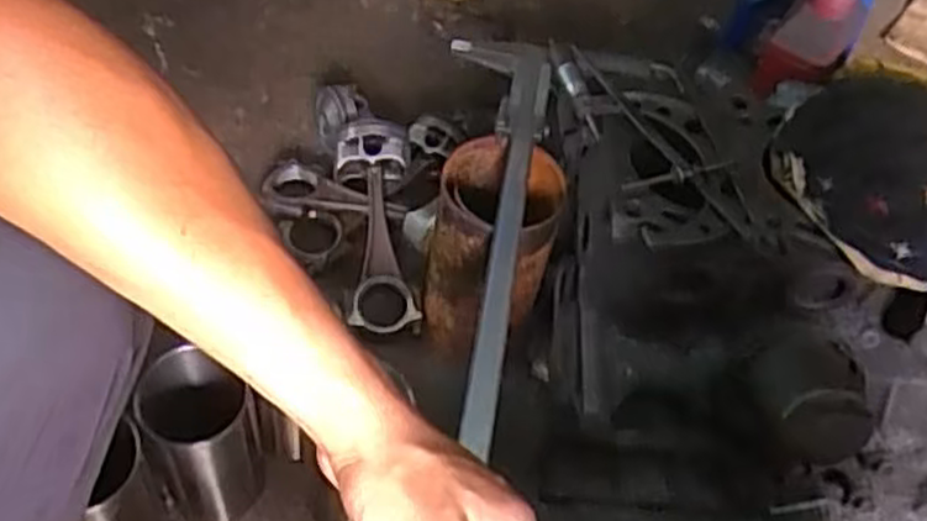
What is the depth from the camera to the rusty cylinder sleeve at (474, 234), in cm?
78.6
